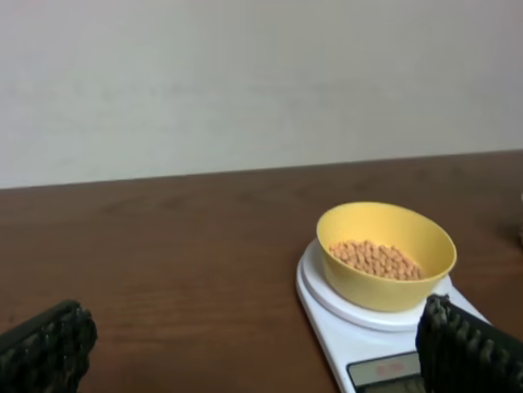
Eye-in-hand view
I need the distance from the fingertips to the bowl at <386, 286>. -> 20.0 centimeters
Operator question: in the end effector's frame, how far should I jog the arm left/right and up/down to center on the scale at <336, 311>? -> 6.6 centimeters to the right, 14.9 centimeters down
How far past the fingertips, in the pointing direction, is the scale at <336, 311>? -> 15.9 centimeters
